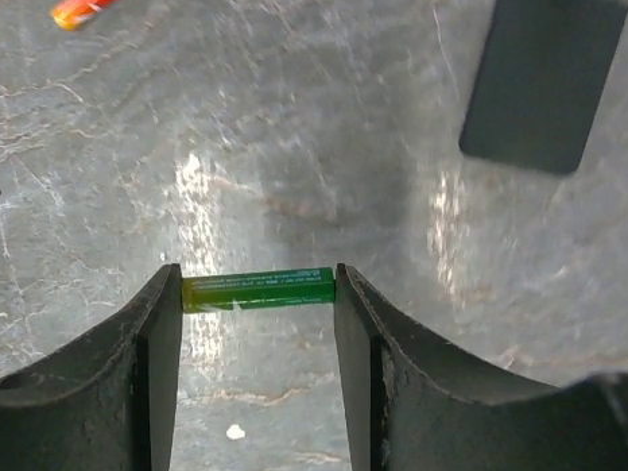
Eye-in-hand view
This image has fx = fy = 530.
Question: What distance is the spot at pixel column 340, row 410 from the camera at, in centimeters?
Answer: 21.0 centimeters or so.

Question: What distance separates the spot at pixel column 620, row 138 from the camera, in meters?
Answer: Looks like 0.180 meters.

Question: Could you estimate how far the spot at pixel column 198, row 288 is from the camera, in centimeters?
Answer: It's 14.7 centimeters away.

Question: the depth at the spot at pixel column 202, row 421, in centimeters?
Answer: Maybe 21.8 centimeters.

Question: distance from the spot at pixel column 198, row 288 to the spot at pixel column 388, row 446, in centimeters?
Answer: Somewhere around 7.6 centimeters.

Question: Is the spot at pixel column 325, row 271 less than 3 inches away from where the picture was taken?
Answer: No.

